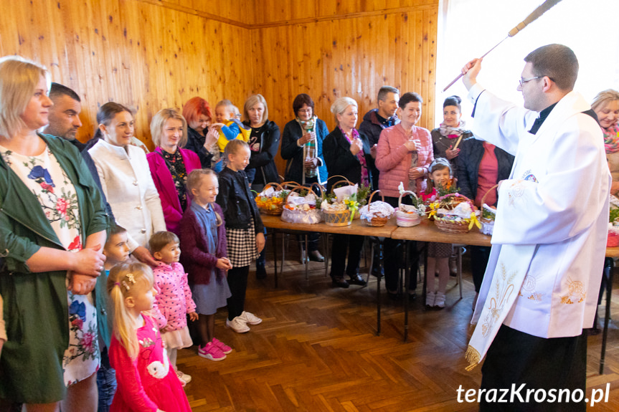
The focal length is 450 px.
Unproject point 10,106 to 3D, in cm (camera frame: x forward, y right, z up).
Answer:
(156, -104, 35)

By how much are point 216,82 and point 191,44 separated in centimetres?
56

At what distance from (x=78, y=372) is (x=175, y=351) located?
2.56 feet

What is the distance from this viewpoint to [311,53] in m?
6.04

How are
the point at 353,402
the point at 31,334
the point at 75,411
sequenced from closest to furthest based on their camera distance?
the point at 31,334 → the point at 75,411 → the point at 353,402

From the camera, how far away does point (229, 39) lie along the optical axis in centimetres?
590

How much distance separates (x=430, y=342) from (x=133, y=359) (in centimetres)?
209

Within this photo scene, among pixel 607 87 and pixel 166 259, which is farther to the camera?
pixel 607 87

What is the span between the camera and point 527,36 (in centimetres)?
497

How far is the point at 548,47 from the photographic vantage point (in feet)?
6.08

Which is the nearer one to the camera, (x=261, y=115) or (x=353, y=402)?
(x=353, y=402)

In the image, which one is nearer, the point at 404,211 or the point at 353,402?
the point at 353,402

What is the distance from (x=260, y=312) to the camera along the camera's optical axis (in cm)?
367

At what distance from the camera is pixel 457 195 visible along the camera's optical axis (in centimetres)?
304

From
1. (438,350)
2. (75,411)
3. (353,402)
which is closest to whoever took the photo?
(75,411)

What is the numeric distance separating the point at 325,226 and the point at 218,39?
11.7 feet

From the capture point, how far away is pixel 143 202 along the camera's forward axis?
8.32 feet

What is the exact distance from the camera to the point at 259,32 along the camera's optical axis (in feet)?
20.4

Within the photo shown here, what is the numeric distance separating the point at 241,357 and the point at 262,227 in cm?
92

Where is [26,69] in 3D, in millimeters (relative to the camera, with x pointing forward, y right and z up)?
(1586, -1002, 483)

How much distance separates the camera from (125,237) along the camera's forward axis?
215cm

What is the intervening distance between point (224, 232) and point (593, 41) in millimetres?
4378

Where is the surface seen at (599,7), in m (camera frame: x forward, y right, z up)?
(4.62, 3.00, 2.05)
